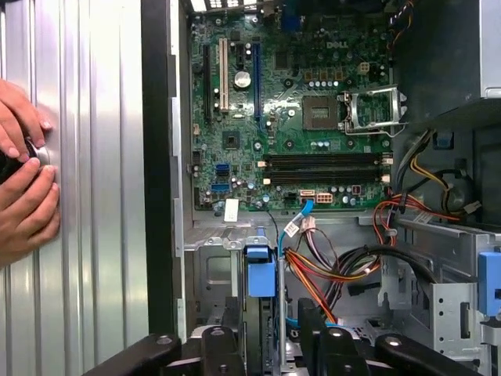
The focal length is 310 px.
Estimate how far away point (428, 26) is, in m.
0.305
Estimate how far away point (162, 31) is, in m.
0.227
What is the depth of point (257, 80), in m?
0.379
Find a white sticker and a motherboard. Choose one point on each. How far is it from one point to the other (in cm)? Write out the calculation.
White sticker: pixel (232, 203), depth ≈ 32.8 cm
Motherboard: pixel (274, 148), depth ≈ 38.2 cm
Offset in the image plane ≈ 8.2 cm
Depth offset = 38.2 - 32.8 = 5.4 cm
Total distance = √(offset in the image plane² + depth offset²) = √(8.2² + 5.4²) = 9.8 cm
